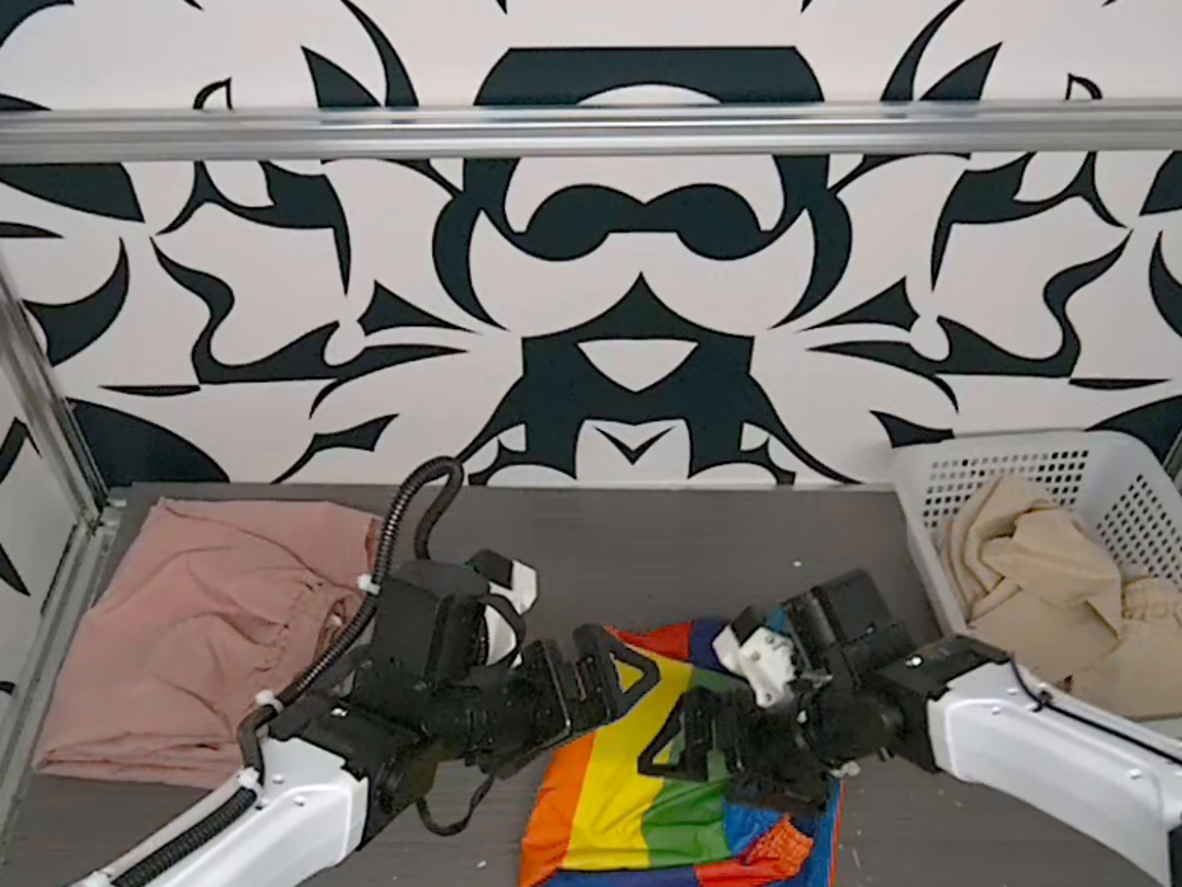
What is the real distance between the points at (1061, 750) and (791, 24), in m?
0.63
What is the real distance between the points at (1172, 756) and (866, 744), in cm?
19.4
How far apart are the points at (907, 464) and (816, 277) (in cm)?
20.9
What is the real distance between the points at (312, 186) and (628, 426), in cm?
40.1
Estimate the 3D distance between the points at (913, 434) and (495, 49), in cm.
58.5
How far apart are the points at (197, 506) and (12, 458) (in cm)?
18.2
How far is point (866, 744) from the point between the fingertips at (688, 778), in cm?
21.8
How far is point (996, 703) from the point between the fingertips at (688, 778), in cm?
31.7
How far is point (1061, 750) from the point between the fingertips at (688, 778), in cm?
36.1
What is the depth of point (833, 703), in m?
0.78
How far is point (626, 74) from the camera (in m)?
0.95
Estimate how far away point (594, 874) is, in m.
0.91
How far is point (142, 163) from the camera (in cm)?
101.1
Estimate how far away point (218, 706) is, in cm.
102.7
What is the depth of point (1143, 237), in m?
1.07
